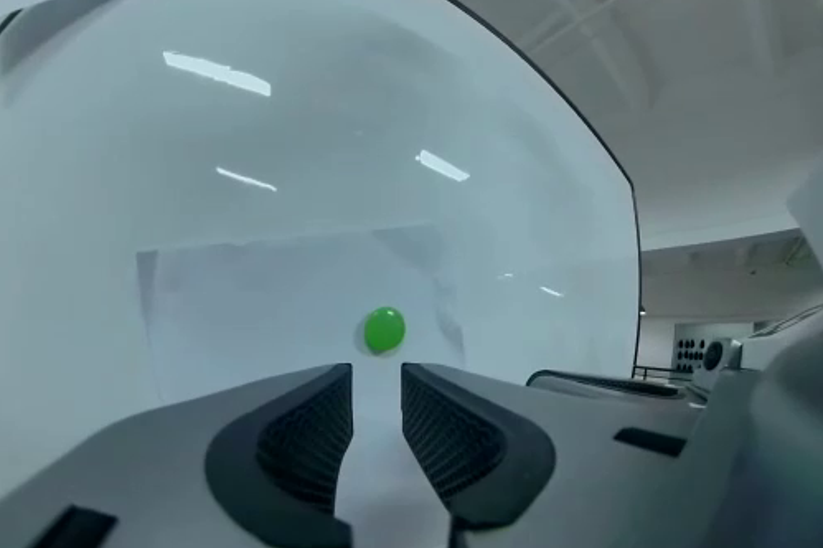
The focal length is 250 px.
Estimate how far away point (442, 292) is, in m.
0.193
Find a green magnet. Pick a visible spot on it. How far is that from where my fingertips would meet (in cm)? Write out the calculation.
Where the fingertips would meet: at (406, 355), depth ~ 11.0 cm
Green magnet: at (385, 330), depth ~ 16.5 cm
Forward = object depth - fingertip depth = 16.5 - 11.0 = 5.5 cm
Right of the fingertips ~ -1.1 cm
Down from the fingertips ~ 0.8 cm
Straight-line distance = sqrt(forward**2 + right**2 + down**2) = sqrt(5.5**2 + (-1.1)**2 + 0.8**2) = 5.7 cm
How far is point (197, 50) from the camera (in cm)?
13.3
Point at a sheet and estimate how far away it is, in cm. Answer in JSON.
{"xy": [251, 312], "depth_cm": 13.5}
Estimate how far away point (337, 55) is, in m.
0.183
